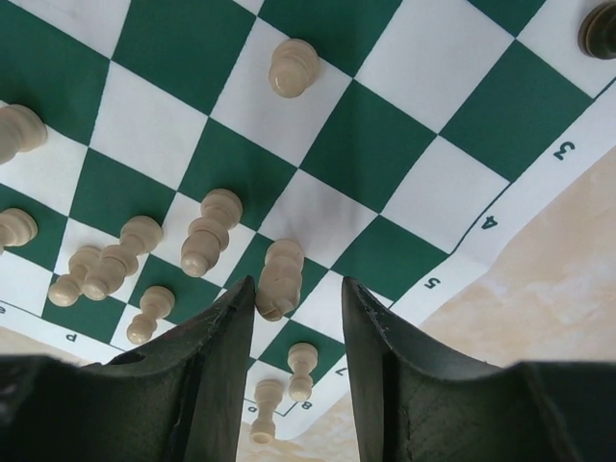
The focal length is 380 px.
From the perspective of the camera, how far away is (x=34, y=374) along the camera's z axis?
32 millimetres

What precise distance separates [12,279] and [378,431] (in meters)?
0.198

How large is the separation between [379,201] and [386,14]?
0.215 feet

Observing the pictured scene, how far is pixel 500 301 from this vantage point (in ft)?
0.586

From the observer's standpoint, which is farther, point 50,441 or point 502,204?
point 502,204

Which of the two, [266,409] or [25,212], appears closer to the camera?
[25,212]

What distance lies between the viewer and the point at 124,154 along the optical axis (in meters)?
0.148

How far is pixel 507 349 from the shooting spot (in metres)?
0.195

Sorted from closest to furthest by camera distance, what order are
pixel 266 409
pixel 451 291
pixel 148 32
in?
pixel 148 32
pixel 451 291
pixel 266 409

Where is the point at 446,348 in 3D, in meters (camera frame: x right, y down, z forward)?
(0.030, 0.025, 0.083)

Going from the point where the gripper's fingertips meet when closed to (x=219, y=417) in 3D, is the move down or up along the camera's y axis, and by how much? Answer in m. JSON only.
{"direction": "down", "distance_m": 0.021}

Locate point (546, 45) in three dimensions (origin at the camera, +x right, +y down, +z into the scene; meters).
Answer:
(0.077, -0.061, 0.120)

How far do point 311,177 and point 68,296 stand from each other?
0.367 feet

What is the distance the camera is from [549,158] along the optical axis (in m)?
0.140

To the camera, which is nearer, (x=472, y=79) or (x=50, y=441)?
(x=50, y=441)

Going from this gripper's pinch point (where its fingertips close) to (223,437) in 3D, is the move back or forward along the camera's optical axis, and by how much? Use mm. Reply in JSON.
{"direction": "back", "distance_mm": 60}

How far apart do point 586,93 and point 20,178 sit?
21.9cm

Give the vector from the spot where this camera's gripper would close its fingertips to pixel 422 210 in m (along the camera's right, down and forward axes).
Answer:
(0.050, -0.030, 0.004)

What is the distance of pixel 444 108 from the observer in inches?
5.21

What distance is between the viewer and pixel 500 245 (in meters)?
0.160

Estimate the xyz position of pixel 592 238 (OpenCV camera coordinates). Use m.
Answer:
(0.120, 0.002, 0.158)

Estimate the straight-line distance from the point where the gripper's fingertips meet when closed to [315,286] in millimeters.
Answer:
30

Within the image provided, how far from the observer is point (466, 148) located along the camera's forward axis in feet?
0.457

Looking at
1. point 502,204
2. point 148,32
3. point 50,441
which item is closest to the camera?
point 50,441

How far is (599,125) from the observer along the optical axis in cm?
13.3

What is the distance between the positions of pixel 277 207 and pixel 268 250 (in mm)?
21

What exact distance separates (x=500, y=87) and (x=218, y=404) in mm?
130
